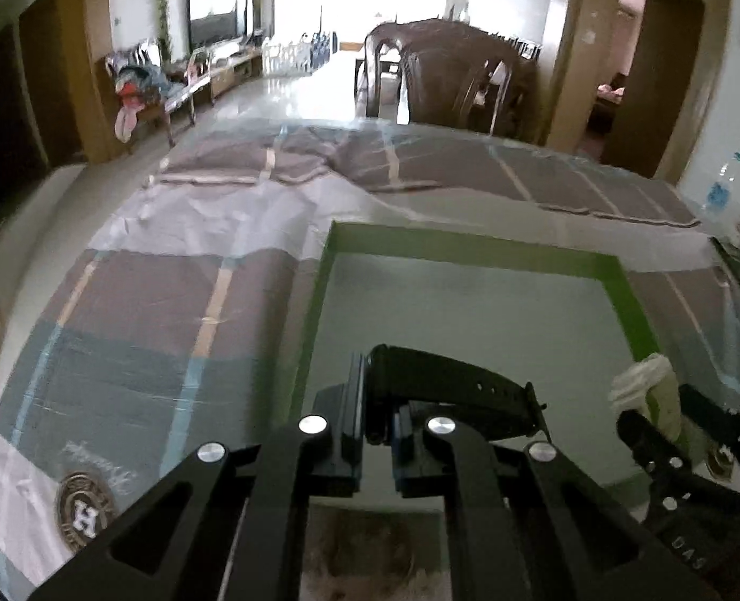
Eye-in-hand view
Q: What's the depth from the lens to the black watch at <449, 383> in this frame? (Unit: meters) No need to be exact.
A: 0.11 m
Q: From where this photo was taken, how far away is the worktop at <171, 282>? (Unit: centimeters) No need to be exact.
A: 30 cm
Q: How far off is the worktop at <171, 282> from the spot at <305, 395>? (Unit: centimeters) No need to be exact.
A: 21 cm
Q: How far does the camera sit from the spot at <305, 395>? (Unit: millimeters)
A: 202 mm
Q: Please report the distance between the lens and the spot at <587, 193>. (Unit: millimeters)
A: 478 mm
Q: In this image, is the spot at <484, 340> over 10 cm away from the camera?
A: yes
